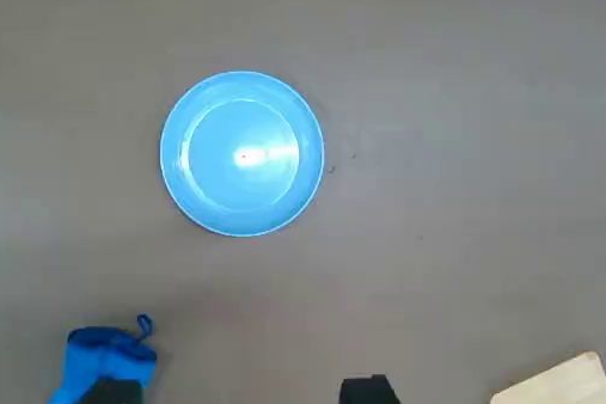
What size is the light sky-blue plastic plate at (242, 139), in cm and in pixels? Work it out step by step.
Physical size ≈ 19.8 cm
Opposite edges: (242, 72), (242, 236)
Size in pixels = 236 - 72 = 164 px
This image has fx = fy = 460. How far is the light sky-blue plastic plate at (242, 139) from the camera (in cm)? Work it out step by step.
Distance from the camera = focal length · physical size / size in pixels = 460 · 19.8 / 164 = 55.5 cm
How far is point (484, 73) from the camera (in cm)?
58.3
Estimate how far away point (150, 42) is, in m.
0.56
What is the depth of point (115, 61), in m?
0.56
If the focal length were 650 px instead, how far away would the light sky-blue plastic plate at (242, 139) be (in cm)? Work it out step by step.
Distance from the camera = focal length · physical size / size in pixels = 650 · 19.8 / 164 = 78.5 cm
